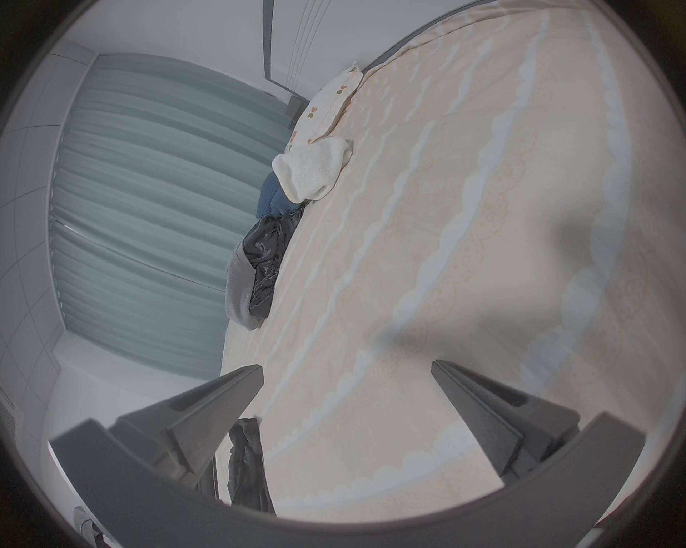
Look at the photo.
For my depth test, please say which of the spot at pixel (303, 106) and the spot at pixel (205, 361) is the farther object.
A. the spot at pixel (205, 361) B. the spot at pixel (303, 106)
A

nearer the camera? the spot at pixel (312, 257) or the spot at pixel (172, 290)
A. the spot at pixel (172, 290) B. the spot at pixel (312, 257)
B

Between the spot at pixel (218, 275) and the spot at pixel (246, 157), which is at greater depth?
A. the spot at pixel (246, 157) B. the spot at pixel (218, 275)
B

So how far away from us is the spot at pixel (264, 213) in this picture?
A. 75.4 centimetres B. 136.8 centimetres C. 41.6 centimetres
C

how far apart the spot at pixel (205, 361) and the spot at pixel (264, 213)
A. 399.6 centimetres B. 242.0 centimetres
B

From the spot at pixel (246, 157), how far is the spot at pixel (312, 257)?
A. 143.6 centimetres B. 847.1 centimetres C. 259.5 centimetres D. 468.8 centimetres
A

dist the spot at pixel (172, 290) to the spot at pixel (303, 106)?
A. 407.1 centimetres B. 130.8 centimetres C. 191.0 centimetres D. 278.8 centimetres
C

